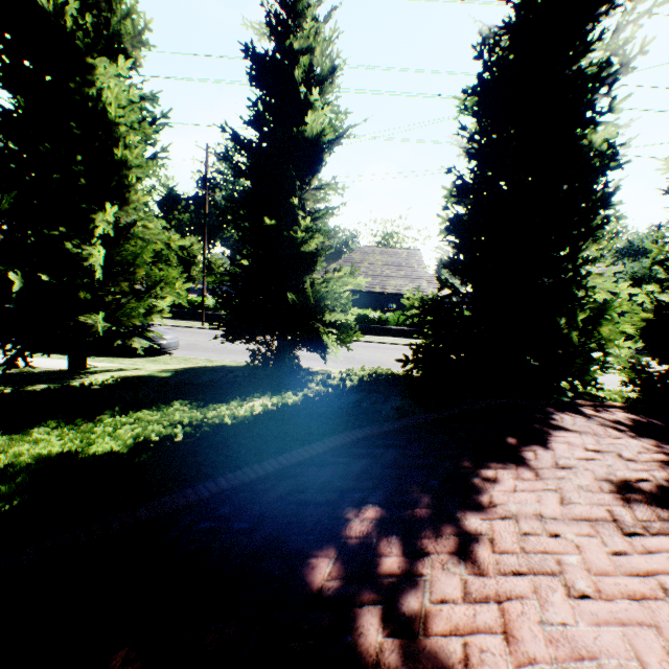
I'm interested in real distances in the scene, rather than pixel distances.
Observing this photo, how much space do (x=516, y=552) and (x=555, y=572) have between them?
22 cm

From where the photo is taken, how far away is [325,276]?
325 inches

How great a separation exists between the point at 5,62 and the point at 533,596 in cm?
1264

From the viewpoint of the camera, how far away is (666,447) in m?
4.29

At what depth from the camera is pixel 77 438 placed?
12.2ft

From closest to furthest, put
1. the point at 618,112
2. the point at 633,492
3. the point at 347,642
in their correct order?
the point at 347,642 → the point at 633,492 → the point at 618,112

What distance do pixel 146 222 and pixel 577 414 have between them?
10463 millimetres

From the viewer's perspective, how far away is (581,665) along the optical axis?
1.55m

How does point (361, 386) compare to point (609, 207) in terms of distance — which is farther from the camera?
point (609, 207)

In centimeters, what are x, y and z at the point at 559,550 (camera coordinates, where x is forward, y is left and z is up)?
(228, -153, -147)

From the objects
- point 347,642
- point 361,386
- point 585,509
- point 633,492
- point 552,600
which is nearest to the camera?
point 347,642

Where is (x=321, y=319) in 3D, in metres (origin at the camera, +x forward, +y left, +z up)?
(8.24, 0.32, 0.37)

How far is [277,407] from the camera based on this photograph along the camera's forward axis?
522 centimetres

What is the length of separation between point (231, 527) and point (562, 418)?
496cm

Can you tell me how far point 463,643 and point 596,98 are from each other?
9358 mm

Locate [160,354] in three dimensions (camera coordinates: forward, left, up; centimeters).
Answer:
(1391, 724, -85)

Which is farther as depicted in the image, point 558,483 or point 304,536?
point 558,483

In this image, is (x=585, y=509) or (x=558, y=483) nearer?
(x=585, y=509)

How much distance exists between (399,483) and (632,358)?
10747mm

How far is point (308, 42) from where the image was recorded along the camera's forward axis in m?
7.76

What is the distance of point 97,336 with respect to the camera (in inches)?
304

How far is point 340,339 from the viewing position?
8344mm

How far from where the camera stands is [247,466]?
3193mm
